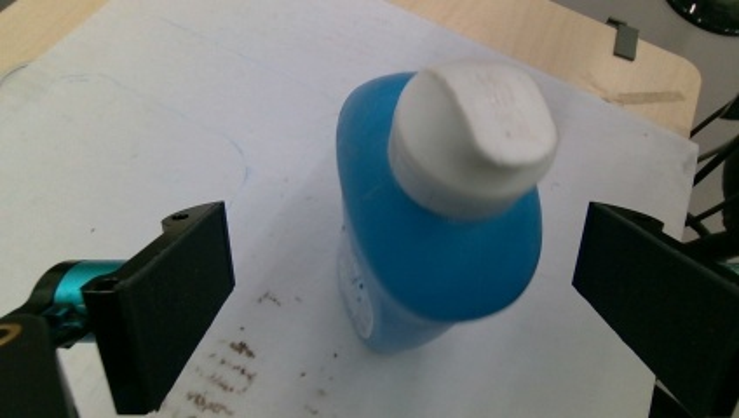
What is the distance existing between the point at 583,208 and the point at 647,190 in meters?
0.06

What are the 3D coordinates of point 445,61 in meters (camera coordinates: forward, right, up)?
(0.328, 0.066, 0.128)

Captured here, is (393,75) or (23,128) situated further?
(23,128)

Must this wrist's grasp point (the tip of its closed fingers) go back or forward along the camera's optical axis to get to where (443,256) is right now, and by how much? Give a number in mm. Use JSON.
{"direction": "back", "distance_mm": 27}

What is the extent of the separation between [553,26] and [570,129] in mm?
141

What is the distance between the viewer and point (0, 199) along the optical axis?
253 mm

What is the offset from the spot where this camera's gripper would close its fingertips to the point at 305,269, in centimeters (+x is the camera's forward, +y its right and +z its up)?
(13.6, -5.2, -3.2)

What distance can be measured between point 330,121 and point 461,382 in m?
0.20

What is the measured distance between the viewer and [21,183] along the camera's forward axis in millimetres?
258

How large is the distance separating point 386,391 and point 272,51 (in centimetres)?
27.5

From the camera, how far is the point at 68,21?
320 millimetres

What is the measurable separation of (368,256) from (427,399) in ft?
0.56

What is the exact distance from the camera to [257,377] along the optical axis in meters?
0.22

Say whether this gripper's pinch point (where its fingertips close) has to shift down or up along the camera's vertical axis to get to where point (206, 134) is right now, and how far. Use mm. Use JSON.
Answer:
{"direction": "up", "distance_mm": 63}

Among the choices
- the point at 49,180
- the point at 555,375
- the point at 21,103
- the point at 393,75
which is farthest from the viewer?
the point at 21,103

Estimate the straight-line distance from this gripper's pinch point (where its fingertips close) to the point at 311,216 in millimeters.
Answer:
159

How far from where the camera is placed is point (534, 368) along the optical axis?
23.7cm

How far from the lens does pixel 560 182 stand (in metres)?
0.29

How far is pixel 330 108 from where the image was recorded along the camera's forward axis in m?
0.30

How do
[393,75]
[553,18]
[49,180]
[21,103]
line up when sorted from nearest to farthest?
[393,75] → [49,180] → [21,103] → [553,18]

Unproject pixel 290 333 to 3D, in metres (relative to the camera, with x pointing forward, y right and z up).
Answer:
(0.234, -0.049, -0.077)

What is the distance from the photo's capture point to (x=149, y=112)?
0.940 ft

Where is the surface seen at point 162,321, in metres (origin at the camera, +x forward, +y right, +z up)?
(0.071, -0.039, -0.021)

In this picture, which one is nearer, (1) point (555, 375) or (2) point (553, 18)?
(1) point (555, 375)

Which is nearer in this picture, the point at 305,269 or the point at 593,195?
the point at 305,269

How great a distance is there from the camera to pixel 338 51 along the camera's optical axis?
0.32 meters

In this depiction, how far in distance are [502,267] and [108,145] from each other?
0.29 meters
